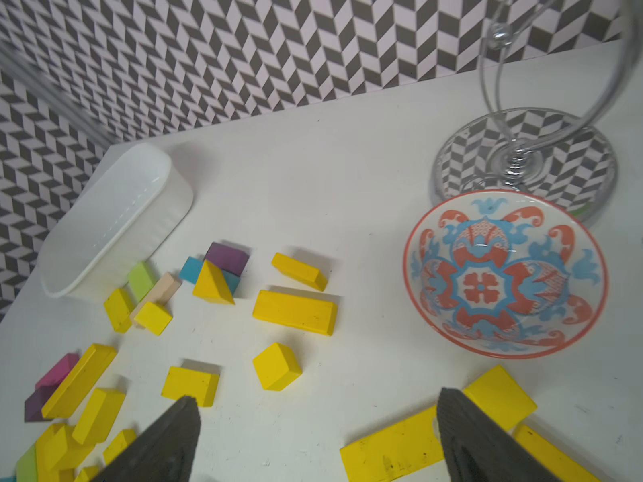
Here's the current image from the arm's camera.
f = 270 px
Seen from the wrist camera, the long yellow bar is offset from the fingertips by 6.8 cm right.
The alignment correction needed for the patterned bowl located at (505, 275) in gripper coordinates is 17.0 cm right and 3.2 cm down.
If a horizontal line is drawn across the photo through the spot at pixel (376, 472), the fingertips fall above it.
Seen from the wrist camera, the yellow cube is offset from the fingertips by 2.4 cm left.
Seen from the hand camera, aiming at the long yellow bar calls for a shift down.
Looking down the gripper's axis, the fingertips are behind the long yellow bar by 5.9 cm.
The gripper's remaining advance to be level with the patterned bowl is 13.5 cm.
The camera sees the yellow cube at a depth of 25.0 cm.
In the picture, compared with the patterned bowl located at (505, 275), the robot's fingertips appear lower.
